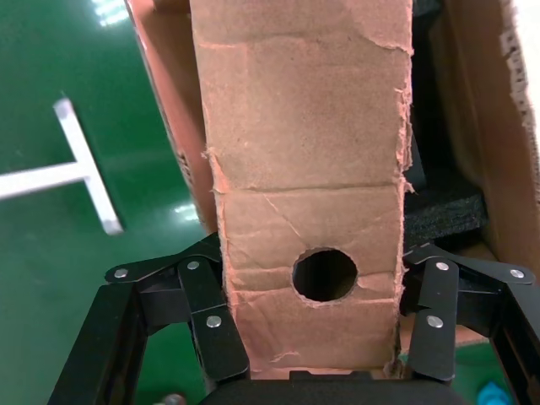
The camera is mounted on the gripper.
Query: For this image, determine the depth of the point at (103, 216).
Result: 1.39 m
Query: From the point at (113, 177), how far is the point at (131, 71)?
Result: 0.38 m
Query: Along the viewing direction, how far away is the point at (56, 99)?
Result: 1.29 m
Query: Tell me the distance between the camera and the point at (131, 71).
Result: 1.21 m
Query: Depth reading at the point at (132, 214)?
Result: 1.38 m
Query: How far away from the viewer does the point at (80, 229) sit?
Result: 1.44 m
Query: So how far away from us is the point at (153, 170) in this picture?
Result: 1.30 m
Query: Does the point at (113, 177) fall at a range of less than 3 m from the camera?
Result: Yes
